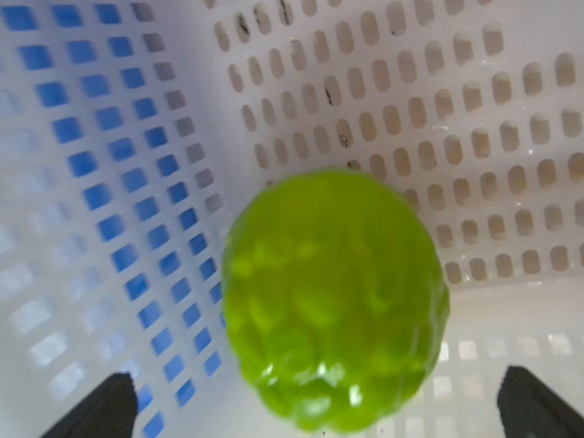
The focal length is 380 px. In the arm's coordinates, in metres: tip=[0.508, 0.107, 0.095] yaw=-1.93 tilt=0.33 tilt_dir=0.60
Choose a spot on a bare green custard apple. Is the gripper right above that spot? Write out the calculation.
Bare green custard apple: at (331, 302)
Where the gripper would land: (319, 378)
Offset right in the image ~ 0.002 m
Offset up in the image ~ 0.019 m
Image right, in the arm's axes = (cos(yaw), sin(yaw)) = (cos(-1.93), sin(-1.93)) = (-0.352, -0.936)
Image up, in the arm's axes = (-sin(yaw), cos(yaw)) = (0.936, -0.352)
Move = offset right * image right + offset up * image up = 0.002 * (-0.352, -0.936) + 0.019 * (0.936, -0.352) = (0.017, -0.009) m
Target = tip + move = (0.508, 0.107) + (0.017, -0.009) = (0.525, 0.098) m
Distance to move = sqrt(0.017**2 + (-0.009)**2) = 0.019 m
Lined up (within 0.02 m)? 0.019 < 0.02, so yes
